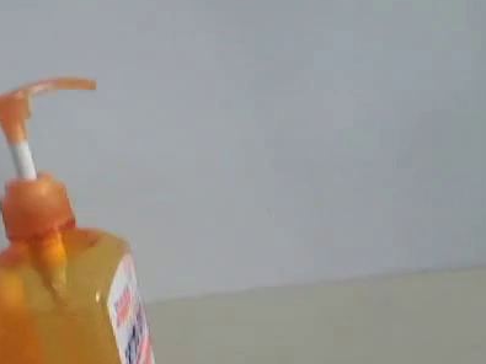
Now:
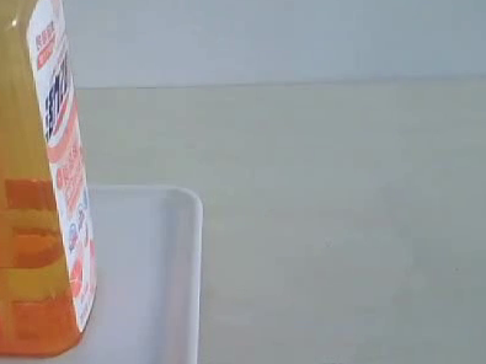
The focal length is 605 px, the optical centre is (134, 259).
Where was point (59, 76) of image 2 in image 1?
[135, 326]
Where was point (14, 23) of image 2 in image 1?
[96, 299]
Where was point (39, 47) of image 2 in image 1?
[118, 310]
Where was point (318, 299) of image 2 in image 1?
out of view
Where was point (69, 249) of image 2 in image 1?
out of view
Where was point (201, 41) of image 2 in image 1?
[253, 253]
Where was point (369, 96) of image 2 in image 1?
[422, 287]
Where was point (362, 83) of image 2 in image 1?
[413, 274]
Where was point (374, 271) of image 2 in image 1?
out of view
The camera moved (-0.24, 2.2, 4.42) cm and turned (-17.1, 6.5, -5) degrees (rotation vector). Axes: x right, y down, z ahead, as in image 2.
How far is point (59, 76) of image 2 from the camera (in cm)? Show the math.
Match in image 1: (135, 326)
Lens distortion: small
With the camera's turn undone = (135, 326) rotated by (17.1, -6.5, 5) degrees = (67, 140)
Parallax in y = 140 − 76 = 64 px
Pixels from centre = 140 − 259 = -119 px
Depth = (focal length × move down − pixels from centre × move ahead) ÷ parallax = (605 × 2.2 − (-119) × 4.42) ÷ 64 = (1331 − (-525.98)) ÷ 64 = 1856.98 ÷ 64 = 29.0 cm
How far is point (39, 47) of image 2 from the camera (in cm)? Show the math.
Match in image 1: (118, 310)
Lens distortion: small
With the camera's turn undone = (118, 310) rotated by (17.1, -6.5, 5) degrees = (51, 122)
Parallax in y = 122 − 47 = 75 px
Pixels from centre = 122 − 259 = -137 px
Depth = (focal length × move down − pixels from centre × move ahead) ÷ parallax = (605 × 2.2 − (-137) × 4.42) ÷ 75 = (1331 − (-605.54)) ÷ 75 = 1936.54 ÷ 75 = 25.8 cm
